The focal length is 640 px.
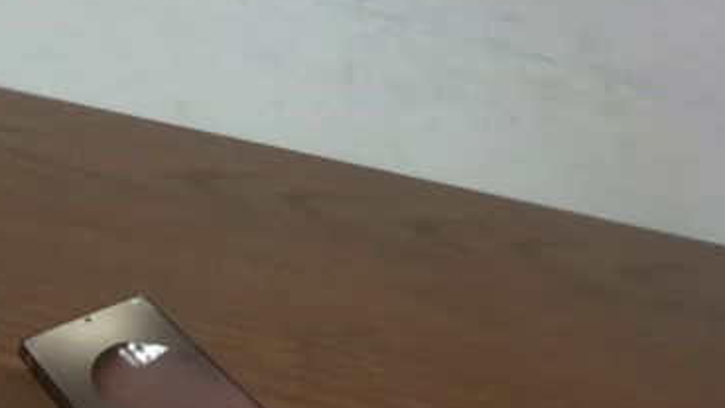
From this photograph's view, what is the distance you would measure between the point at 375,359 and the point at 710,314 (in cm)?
34.2

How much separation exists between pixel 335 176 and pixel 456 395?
10.39 inches

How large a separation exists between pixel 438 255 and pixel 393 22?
205 millimetres

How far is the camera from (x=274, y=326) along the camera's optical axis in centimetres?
38.2

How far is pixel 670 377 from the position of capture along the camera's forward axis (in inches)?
18.54

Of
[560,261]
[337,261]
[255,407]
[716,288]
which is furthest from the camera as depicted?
[716,288]

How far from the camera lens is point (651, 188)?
704 millimetres

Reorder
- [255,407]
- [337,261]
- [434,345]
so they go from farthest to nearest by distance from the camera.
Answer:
[337,261], [434,345], [255,407]

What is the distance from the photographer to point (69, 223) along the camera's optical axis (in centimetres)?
40.5

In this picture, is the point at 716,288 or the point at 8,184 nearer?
the point at 8,184

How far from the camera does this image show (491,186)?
0.67 metres

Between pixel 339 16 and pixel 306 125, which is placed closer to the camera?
pixel 339 16

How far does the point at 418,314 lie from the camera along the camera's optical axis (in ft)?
1.44

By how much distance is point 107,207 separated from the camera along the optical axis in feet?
1.43

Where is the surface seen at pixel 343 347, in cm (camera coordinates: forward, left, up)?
(38.4, 1.2, -8.6)

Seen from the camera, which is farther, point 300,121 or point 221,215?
point 300,121

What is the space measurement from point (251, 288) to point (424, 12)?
30.0 cm

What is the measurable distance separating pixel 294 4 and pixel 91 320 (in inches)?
13.05

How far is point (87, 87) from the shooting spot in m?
0.55

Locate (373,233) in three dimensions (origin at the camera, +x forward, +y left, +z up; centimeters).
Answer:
(51.9, -0.7, -2.4)

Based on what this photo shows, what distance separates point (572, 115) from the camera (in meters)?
0.65

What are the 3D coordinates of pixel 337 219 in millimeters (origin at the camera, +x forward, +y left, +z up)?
(520, 21, -13)

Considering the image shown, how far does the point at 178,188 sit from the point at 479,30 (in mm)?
297
